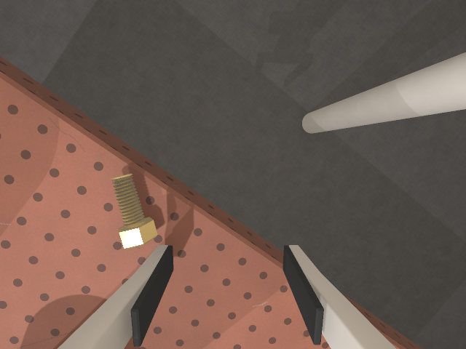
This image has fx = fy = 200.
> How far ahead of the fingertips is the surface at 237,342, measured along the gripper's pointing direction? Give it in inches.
0.3 inches
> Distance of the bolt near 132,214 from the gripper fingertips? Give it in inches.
2.1 inches
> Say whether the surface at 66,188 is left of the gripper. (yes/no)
yes
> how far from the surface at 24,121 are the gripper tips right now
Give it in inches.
4.8 inches
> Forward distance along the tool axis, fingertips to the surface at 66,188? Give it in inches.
0.2 inches
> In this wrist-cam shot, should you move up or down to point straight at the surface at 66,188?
up
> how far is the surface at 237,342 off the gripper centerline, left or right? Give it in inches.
0.2 inches to the right
